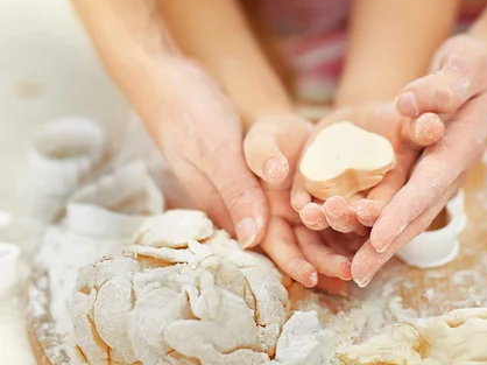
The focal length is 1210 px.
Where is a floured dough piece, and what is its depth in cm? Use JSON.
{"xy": [345, 161], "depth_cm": 66.3}
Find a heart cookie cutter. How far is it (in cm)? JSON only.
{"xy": [65, 154], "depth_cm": 83.8}
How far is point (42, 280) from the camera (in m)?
0.705
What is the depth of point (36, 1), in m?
1.002
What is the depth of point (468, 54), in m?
0.710
